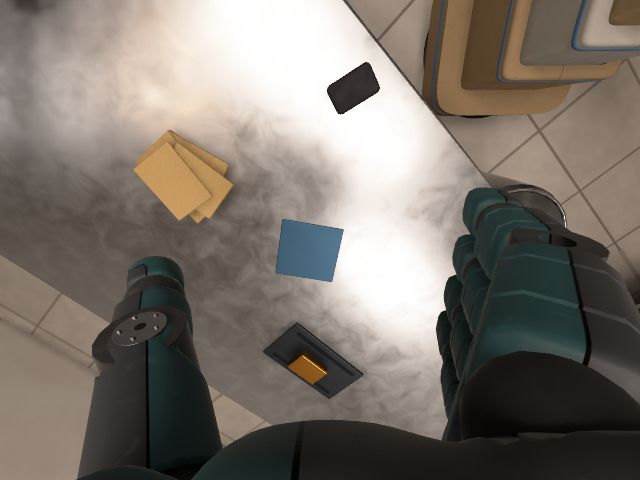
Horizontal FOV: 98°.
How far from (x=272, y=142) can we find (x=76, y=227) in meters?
0.460

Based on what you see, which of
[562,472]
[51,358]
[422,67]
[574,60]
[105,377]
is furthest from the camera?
[51,358]

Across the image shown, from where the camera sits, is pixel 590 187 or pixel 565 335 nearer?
pixel 565 335

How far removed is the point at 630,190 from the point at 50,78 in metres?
2.212

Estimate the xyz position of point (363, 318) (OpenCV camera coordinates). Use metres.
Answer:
(0.105, 0.189, 0.669)

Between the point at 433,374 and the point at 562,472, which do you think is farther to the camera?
the point at 433,374

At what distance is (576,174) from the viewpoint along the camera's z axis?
4.461ft

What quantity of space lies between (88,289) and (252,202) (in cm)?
45.5

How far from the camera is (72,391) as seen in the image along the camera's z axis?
1.755 m

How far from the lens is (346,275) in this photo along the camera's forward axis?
0.624 metres

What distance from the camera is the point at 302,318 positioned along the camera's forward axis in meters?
0.671

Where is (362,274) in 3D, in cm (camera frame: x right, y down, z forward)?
(9.5, 7.7, 62.2)

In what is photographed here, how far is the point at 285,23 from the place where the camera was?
447 millimetres

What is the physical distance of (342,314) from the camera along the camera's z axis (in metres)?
0.665

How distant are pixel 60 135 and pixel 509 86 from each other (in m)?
1.250

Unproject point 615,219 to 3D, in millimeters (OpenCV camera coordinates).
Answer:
(1539, -107, 1445)

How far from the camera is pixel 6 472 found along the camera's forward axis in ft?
4.489

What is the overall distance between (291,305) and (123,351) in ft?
1.880

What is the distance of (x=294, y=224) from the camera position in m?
0.574

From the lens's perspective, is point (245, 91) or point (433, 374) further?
point (433, 374)

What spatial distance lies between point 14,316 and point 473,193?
2606 millimetres

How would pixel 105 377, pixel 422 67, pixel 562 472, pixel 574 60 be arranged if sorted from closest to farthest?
pixel 562 472, pixel 105 377, pixel 574 60, pixel 422 67

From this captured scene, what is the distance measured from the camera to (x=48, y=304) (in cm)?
170.3
